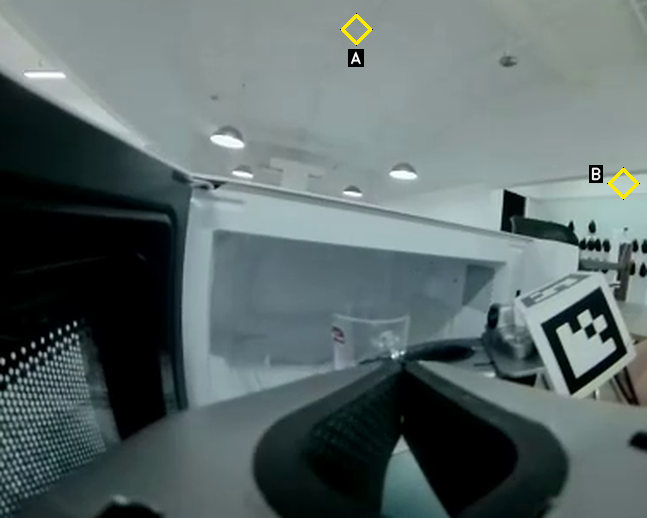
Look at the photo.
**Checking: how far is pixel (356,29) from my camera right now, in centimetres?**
253 centimetres.

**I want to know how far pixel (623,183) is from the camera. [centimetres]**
232 centimetres.

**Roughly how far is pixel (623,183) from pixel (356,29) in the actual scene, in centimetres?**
504 centimetres.

